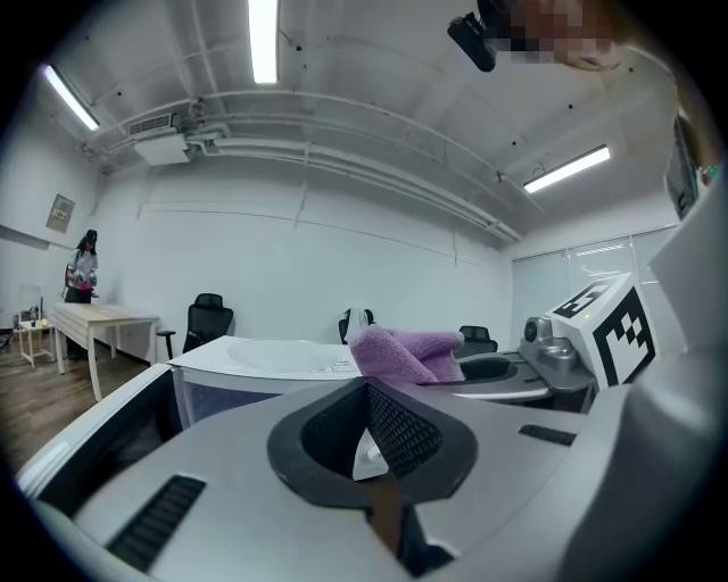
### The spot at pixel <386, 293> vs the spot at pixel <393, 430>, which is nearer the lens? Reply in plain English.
I'd say the spot at pixel <393, 430>.

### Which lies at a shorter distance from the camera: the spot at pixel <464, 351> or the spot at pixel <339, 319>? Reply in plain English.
Going with the spot at pixel <464, 351>.

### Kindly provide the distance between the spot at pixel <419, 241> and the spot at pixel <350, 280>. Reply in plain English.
~1.23 m

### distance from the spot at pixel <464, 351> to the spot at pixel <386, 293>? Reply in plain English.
Roughly 1.16 m.

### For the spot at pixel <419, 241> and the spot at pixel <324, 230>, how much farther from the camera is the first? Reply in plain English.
0.38 m farther.

